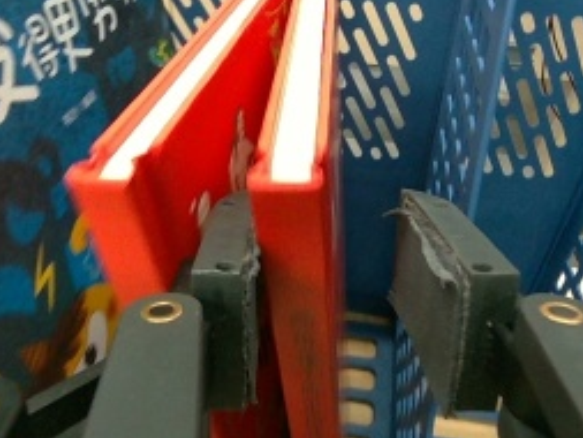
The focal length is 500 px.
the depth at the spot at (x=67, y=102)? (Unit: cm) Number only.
17.3

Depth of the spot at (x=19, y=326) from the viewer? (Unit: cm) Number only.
15.3

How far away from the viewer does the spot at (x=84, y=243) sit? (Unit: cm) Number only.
18.4

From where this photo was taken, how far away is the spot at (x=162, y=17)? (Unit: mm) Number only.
243

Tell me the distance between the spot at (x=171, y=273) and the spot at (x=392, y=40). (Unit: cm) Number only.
20.0

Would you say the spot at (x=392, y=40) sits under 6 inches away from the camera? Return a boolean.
False

